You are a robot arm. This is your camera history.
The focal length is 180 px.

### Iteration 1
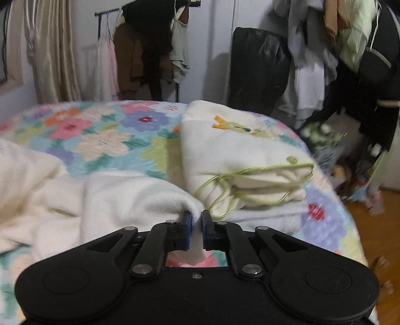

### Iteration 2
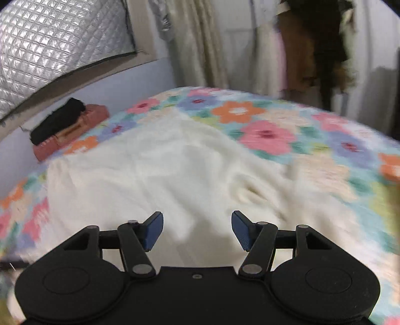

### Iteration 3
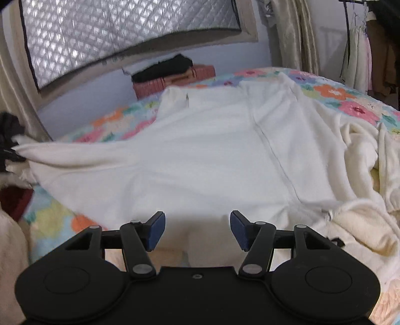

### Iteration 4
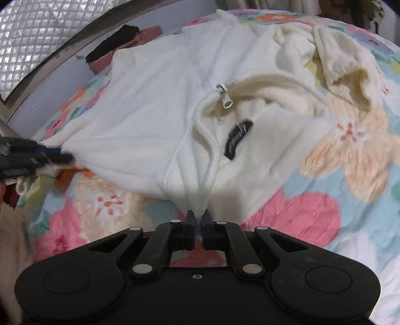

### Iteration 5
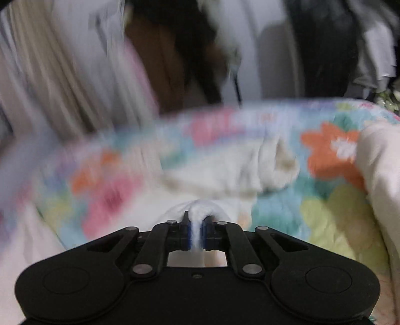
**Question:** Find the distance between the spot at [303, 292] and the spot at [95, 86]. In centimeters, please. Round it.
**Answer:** around 140 cm

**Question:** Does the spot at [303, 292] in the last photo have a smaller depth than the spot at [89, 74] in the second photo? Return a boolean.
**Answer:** true

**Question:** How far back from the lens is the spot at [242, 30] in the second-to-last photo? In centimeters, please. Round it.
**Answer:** around 38 cm

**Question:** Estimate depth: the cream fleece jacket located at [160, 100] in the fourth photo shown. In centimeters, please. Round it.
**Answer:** around 30 cm

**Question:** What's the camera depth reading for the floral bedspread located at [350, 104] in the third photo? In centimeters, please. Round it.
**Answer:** around 42 cm

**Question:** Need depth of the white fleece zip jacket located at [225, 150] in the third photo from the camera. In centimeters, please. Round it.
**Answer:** around 34 cm

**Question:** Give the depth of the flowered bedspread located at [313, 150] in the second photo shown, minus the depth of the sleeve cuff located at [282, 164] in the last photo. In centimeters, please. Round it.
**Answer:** 15 cm

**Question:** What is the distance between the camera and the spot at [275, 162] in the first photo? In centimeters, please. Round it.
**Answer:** around 21 cm

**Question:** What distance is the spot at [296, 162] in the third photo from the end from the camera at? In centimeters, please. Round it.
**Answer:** around 28 cm

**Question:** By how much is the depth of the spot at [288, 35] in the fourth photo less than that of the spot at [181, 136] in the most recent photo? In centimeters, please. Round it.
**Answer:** 16 cm

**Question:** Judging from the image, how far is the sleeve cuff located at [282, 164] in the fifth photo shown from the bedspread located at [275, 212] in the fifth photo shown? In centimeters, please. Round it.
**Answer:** around 7 cm

